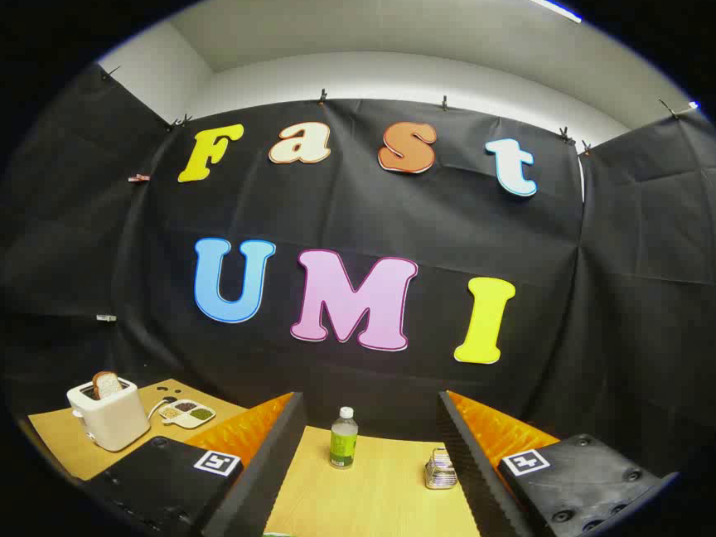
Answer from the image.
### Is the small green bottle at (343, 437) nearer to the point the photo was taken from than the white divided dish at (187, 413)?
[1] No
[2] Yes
2

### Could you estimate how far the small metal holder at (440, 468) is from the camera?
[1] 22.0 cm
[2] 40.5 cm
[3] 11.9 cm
2

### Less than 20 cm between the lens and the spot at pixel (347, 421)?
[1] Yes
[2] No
2

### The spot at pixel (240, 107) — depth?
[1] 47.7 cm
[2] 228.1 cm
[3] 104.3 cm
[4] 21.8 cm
3

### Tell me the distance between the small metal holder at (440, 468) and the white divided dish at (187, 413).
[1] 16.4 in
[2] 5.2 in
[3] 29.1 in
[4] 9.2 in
3

